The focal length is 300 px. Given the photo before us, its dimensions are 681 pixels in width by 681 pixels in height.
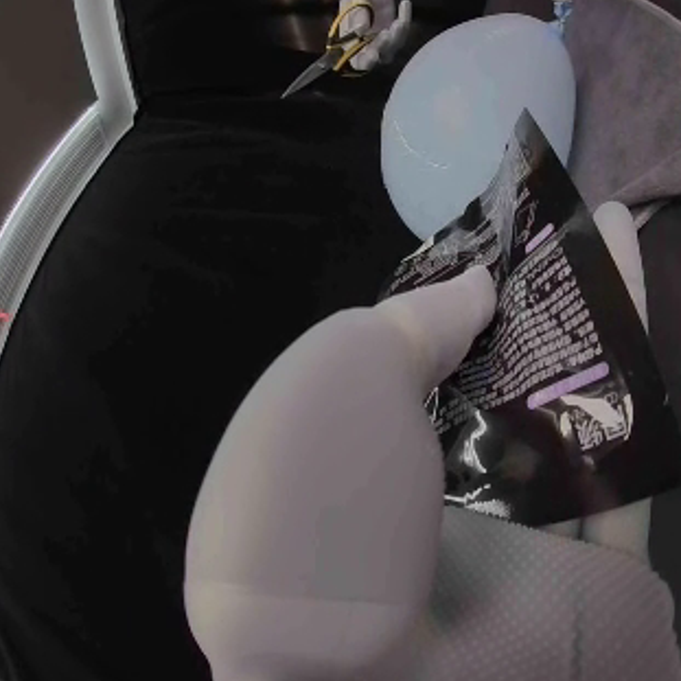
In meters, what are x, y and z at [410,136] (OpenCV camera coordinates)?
(0.053, -0.139, 0.225)

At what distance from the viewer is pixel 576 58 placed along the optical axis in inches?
6.72

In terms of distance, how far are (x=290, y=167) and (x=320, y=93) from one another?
0.374 metres

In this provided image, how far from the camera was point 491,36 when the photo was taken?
0.512 ft

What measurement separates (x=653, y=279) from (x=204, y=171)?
1.362 metres

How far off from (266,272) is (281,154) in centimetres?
45.6

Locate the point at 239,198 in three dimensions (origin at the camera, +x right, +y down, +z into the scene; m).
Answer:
(-0.386, -0.418, 1.051)

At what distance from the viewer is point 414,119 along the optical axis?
218 mm

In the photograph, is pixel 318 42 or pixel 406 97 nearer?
pixel 406 97

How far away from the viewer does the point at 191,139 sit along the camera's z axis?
120.5 cm

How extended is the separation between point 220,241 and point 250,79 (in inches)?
28.60

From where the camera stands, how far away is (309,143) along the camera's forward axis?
1127mm

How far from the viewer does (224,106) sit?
1.254m

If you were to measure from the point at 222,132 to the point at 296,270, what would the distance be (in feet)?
2.458

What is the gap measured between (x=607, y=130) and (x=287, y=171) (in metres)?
1.091

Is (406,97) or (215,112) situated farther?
(215,112)

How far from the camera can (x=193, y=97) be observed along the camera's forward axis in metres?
1.273

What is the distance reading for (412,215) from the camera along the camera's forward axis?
258mm

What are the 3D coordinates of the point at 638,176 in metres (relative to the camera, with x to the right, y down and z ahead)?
(0.190, -0.096, 0.118)

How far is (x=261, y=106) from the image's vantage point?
1.225m
